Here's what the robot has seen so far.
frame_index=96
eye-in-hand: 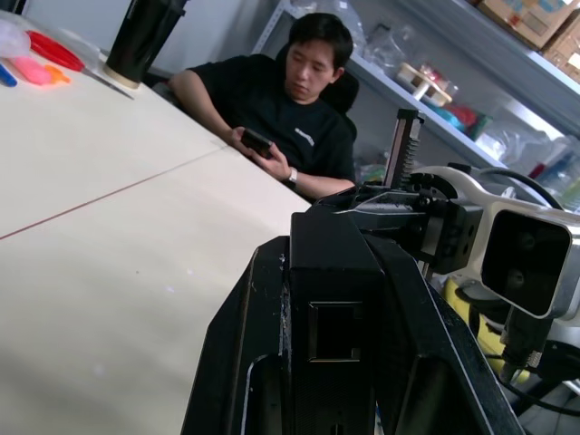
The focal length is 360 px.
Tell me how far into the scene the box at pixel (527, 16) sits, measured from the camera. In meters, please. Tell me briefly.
1.295 meters.
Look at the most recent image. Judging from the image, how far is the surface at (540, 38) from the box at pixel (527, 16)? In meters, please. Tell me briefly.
About 0.093 meters, straight-line.
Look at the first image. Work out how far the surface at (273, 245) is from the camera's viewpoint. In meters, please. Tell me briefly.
Looks like 0.083 meters.
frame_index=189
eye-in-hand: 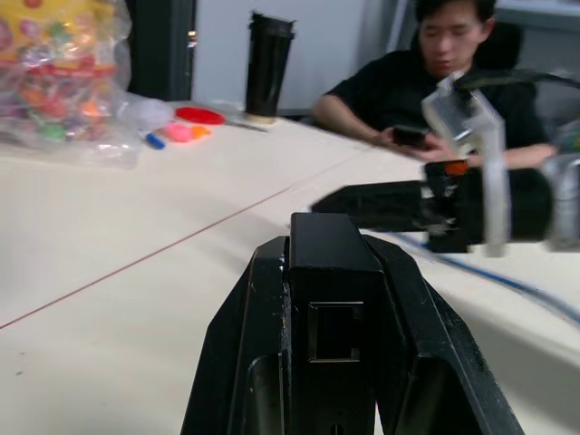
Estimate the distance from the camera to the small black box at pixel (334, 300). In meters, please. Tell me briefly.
0.068 meters from the camera.
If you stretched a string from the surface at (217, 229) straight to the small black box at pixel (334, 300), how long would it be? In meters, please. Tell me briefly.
Somewhere around 0.229 meters.
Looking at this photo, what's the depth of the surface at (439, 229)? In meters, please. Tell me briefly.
I'd say 0.222 meters.
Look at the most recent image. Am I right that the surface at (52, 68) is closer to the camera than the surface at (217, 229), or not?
no
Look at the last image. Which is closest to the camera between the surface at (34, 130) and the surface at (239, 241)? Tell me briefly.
The surface at (239, 241) is nearer the lens.
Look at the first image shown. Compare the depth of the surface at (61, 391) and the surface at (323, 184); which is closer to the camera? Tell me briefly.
The surface at (61, 391) is the nearer one.
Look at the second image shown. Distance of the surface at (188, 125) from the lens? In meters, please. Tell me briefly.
The surface at (188, 125) sits about 0.555 meters away.
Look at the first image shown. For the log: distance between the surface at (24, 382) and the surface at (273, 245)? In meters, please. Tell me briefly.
Best guess: 0.156 meters.
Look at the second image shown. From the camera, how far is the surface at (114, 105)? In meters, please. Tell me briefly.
The depth is 0.411 meters.
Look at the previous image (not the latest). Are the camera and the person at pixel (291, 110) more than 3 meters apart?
no
